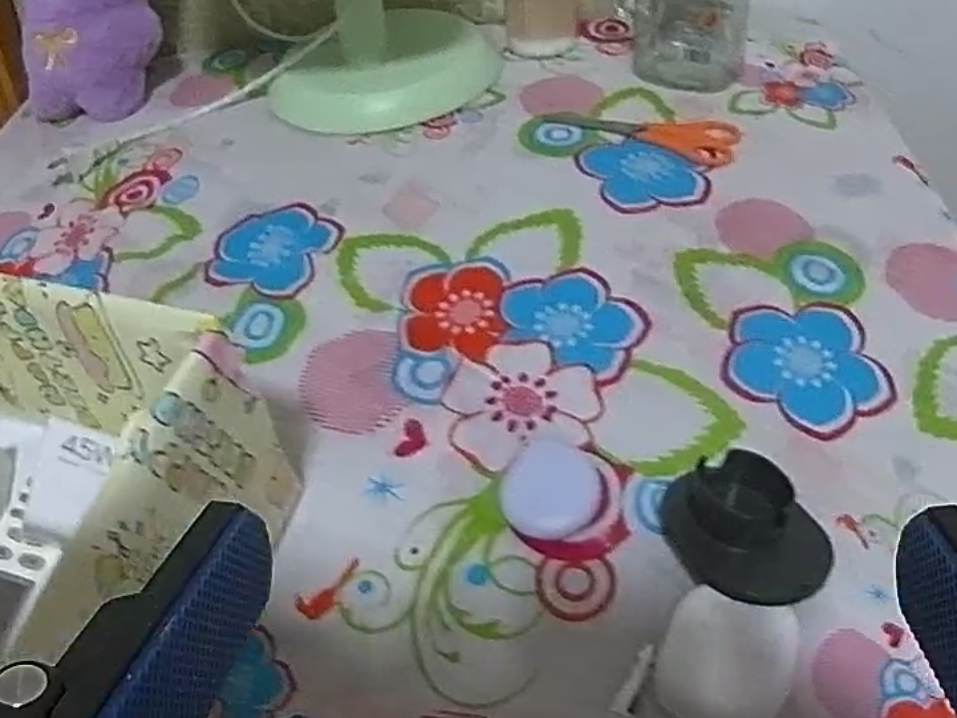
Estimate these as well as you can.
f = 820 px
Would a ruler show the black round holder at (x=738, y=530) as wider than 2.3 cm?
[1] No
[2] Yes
2
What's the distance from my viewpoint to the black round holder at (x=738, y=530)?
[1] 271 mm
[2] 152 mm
1
